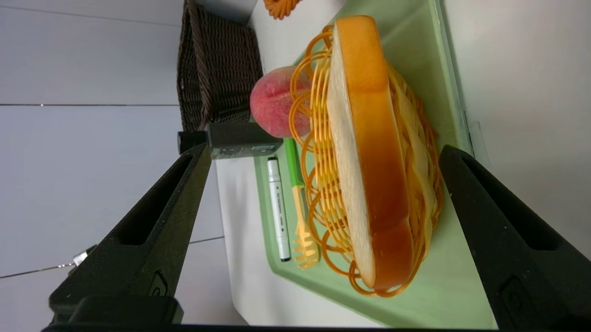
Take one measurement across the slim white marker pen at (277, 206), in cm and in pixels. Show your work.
Physical size ≈ 14.9 cm
Endpoints: (271, 157), (285, 261)
Size in the image = √((285 − 271)² + (261 − 157)²) = 105 px
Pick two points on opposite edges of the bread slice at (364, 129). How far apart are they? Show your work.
Physical size ≈ 12.9 cm
Endpoints: (345, 18), (391, 286)
Size in the image = √((391 − 345)² + (286 − 18)²) = 272 px
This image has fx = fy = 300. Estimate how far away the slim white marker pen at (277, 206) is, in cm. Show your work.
Depth = focal length × physical size ÷ size in the image = 300 × 14.9 ÷ 105 = 42.6 cm
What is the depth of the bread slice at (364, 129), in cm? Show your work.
Depth = focal length × physical size ÷ size in the image = 300 × 12.9 ÷ 272 = 14.2 cm
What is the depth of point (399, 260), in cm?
13.4
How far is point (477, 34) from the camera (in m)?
0.17
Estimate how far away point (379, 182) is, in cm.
13.0
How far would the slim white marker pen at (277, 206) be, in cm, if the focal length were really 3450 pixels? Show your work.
Depth = focal length × physical size ÷ size in the image = 3450 × 14.9 ÷ 105 = 489.6 cm
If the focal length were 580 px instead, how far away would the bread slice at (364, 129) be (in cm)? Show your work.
Depth = focal length × physical size ÷ size in the image = 580 × 12.9 ÷ 272 = 27.5 cm
